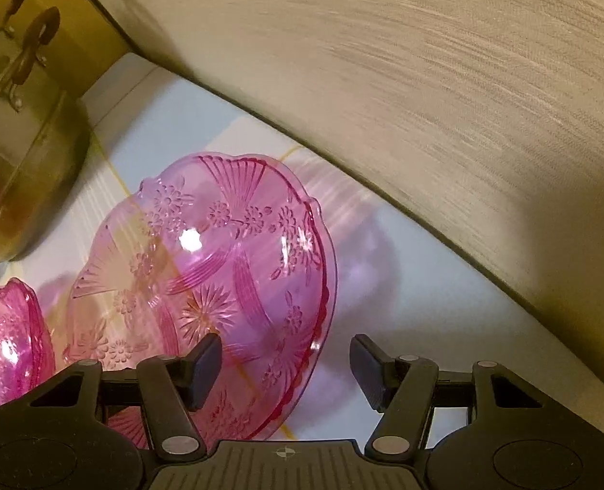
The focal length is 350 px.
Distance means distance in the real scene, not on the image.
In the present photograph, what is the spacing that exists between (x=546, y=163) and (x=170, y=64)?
44.0 cm

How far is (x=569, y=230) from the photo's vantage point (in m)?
0.095

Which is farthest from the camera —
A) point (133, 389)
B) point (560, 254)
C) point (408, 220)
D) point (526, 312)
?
point (408, 220)

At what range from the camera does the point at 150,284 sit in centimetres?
23.2

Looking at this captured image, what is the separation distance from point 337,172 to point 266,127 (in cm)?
7.8

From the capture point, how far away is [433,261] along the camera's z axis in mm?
175

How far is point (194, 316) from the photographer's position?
213mm

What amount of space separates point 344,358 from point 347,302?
1.14 inches

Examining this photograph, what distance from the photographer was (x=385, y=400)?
0.302ft

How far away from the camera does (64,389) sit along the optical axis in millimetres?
68

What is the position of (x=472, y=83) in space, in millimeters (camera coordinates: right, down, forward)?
(50, -47, 89)

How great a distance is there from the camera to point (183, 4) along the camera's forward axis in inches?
8.12

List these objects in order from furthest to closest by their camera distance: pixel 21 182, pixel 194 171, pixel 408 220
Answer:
pixel 21 182
pixel 194 171
pixel 408 220

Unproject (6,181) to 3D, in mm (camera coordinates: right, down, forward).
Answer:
(-297, -68, 268)

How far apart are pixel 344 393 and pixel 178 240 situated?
0.145 metres

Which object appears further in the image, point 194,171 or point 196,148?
point 196,148

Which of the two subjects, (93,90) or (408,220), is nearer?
(408,220)

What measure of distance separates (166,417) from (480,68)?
11.5cm

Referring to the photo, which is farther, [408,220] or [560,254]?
[408,220]

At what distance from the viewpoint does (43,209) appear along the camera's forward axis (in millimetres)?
316

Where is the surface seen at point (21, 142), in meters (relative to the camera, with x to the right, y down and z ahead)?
(-0.280, -0.107, 0.270)

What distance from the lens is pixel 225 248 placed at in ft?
0.720

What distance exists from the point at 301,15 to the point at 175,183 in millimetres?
139
